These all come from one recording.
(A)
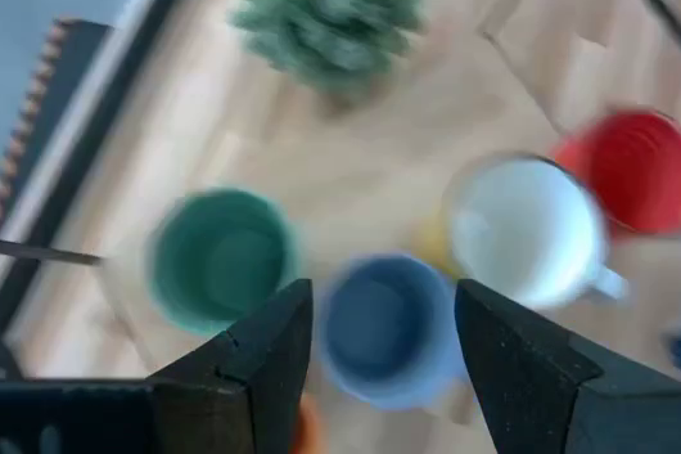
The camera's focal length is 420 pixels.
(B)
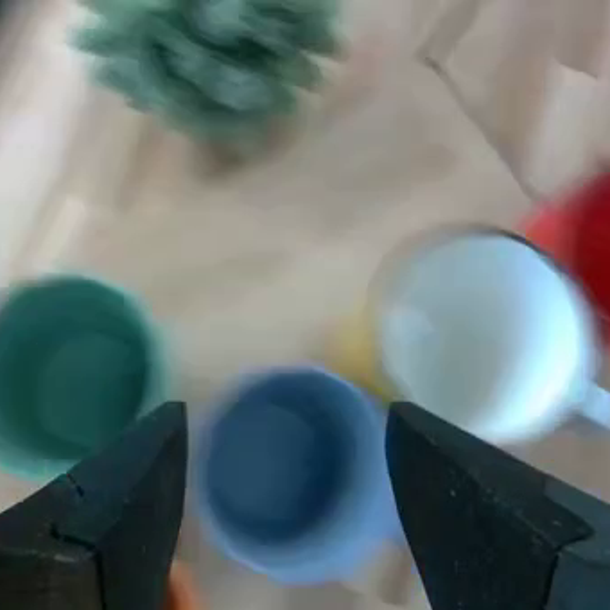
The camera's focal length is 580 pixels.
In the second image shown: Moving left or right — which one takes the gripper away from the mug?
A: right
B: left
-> A: right
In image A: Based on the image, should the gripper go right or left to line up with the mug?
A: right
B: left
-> B: left
